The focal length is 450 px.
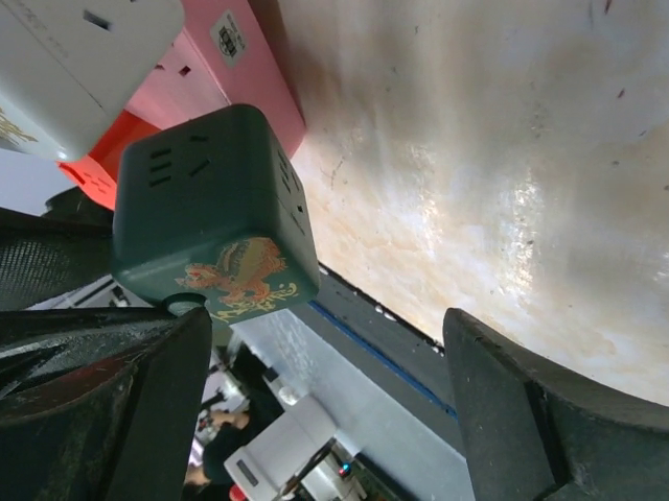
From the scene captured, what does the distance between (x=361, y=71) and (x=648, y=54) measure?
0.093 m

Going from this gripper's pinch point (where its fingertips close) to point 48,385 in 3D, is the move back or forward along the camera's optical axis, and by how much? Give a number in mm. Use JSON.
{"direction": "back", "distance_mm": 63}

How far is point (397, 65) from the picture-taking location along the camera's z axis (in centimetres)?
14.5

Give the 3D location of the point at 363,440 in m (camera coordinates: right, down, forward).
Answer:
(0.039, 0.258, 0.607)

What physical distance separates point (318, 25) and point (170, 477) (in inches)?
5.95

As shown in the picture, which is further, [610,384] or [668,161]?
[610,384]

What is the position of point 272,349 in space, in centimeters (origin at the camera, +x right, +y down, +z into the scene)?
(-10.0, 15.9, 72.7)

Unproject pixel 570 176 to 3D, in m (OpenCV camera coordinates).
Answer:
(0.064, -0.020, 0.121)

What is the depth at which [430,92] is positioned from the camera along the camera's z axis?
14.2cm

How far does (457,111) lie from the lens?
0.138 meters

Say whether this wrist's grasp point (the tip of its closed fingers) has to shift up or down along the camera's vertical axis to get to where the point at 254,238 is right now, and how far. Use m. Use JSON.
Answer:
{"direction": "up", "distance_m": 0.025}

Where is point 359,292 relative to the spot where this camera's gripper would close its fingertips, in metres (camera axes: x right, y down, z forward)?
(0.018, 0.006, 0.149)

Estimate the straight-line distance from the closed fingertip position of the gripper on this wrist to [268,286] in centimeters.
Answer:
2.4

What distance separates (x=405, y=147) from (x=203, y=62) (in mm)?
77

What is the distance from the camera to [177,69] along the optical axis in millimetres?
163

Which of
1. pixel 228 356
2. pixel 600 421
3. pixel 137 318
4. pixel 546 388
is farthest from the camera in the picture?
pixel 228 356

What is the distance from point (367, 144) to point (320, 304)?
21.1 centimetres

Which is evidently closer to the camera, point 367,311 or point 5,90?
point 5,90

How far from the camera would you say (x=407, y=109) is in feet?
0.507

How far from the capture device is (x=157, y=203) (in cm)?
14.3

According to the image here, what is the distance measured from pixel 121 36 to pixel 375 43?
7.6 cm

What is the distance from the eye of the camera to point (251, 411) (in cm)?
303.5

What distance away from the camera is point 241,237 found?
132mm

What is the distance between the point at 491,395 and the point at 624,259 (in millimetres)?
57

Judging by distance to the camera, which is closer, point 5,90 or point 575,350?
point 5,90

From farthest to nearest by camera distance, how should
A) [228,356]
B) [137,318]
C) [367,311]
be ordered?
[228,356], [367,311], [137,318]

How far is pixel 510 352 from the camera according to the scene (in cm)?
10.3
